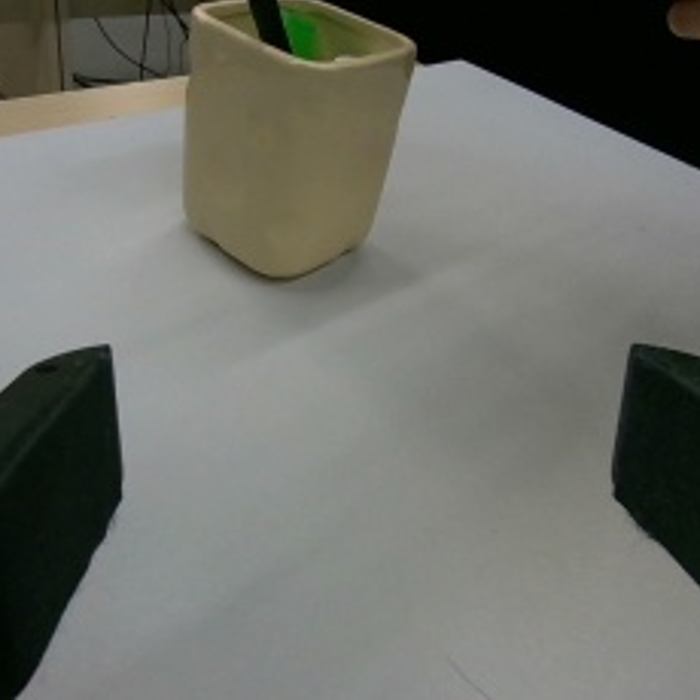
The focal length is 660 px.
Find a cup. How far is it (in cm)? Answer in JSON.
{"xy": [290, 114], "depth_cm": 27.0}
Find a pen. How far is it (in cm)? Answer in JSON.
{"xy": [266, 7], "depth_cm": 27.8}
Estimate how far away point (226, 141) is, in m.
0.298
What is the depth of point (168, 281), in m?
0.317
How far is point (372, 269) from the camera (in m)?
0.355
